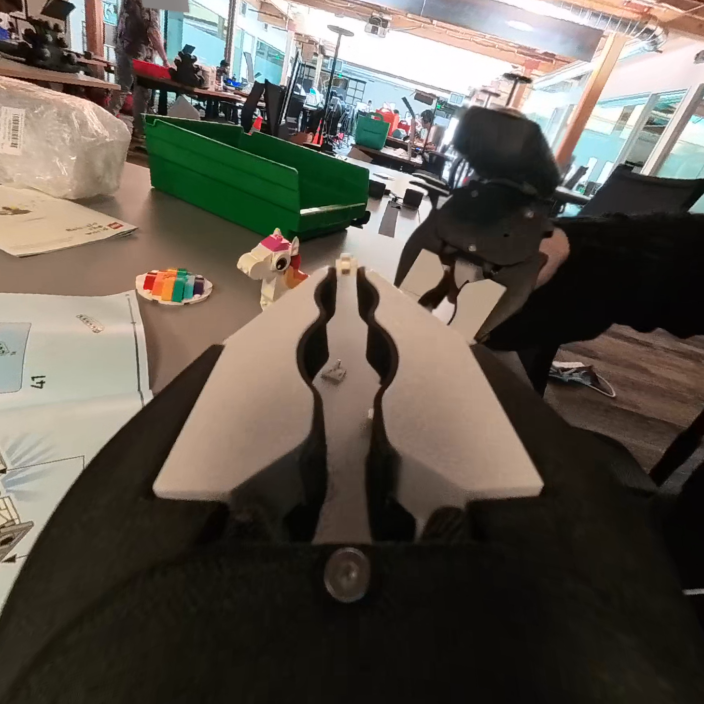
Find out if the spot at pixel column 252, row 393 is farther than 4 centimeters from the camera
yes
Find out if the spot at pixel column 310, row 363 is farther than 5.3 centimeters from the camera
yes
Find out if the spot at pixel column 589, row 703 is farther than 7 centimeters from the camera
no
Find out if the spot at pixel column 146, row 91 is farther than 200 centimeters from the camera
yes
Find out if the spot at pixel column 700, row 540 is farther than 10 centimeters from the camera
yes
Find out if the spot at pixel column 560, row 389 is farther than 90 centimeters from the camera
yes
